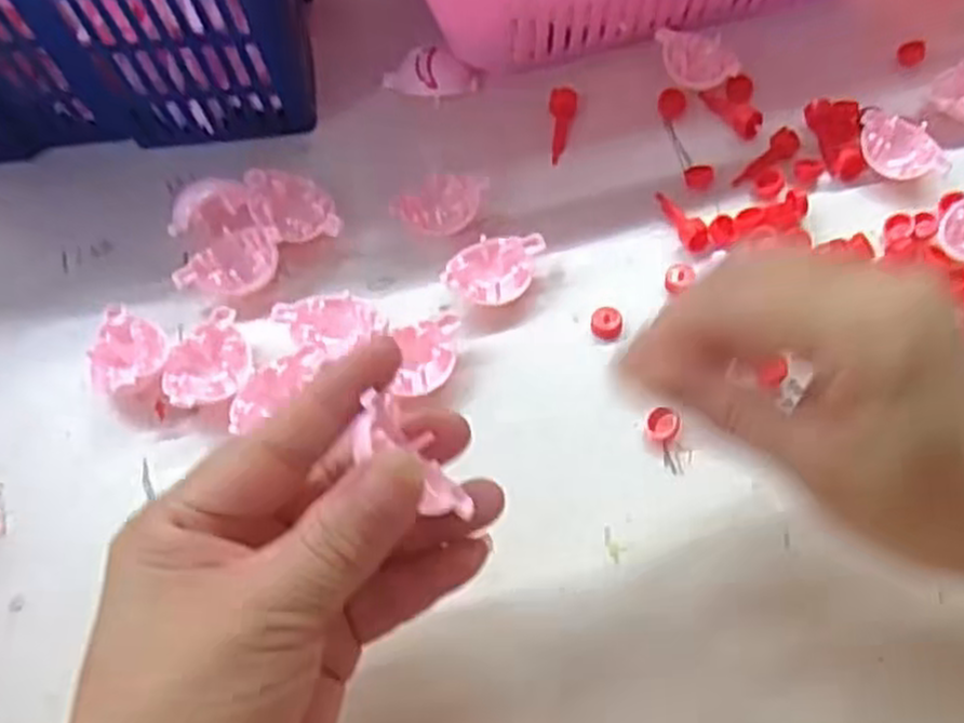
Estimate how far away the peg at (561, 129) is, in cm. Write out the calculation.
Edge pixels: (562, 86), (557, 165)
Real span ≈ 3.5 cm
Span in the image = √((562 − 557)² + (165 − 86)²) = 79 px
Focal length ≈ 840 px
Distance = focal length × real span / span in the image = 840 × 3.5 / 79 = 37.2 cm
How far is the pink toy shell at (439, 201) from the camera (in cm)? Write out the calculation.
Edge pixels: (391, 203), (482, 208)
Real span ≈ 3.7 cm
Span in the image = √((482 − 391)² + (208 − 203)²) = 91 px
Distance = focal length × real span / span in the image = 840 × 3.7 / 91 = 34.2 cm
